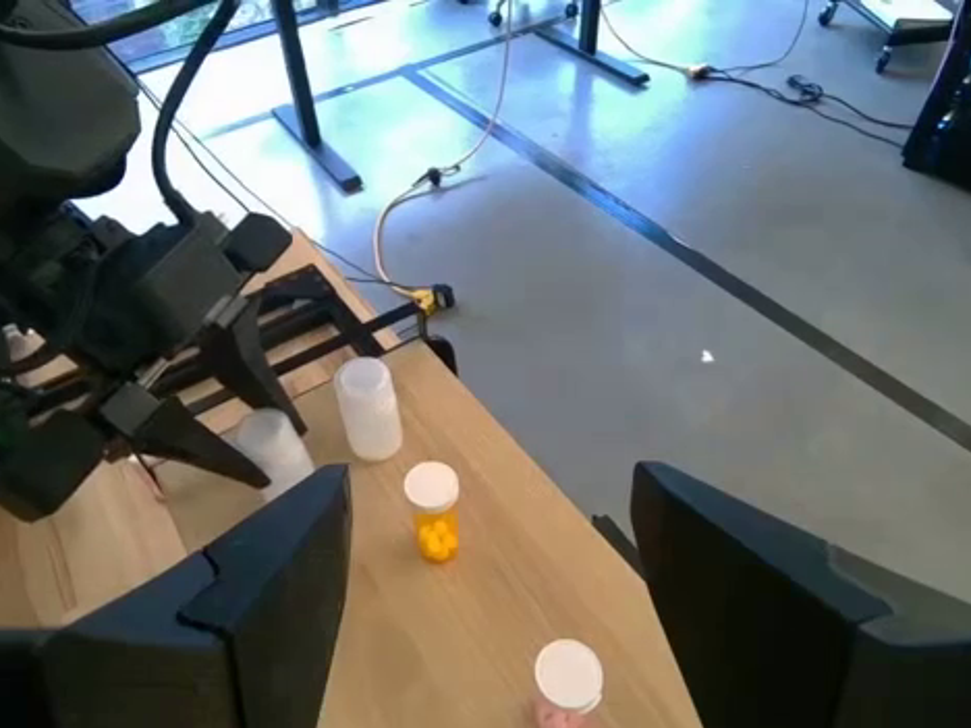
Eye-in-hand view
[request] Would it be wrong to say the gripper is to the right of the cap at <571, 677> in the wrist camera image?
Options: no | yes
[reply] yes
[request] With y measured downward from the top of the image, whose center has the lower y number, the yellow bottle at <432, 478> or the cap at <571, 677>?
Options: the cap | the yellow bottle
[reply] the yellow bottle
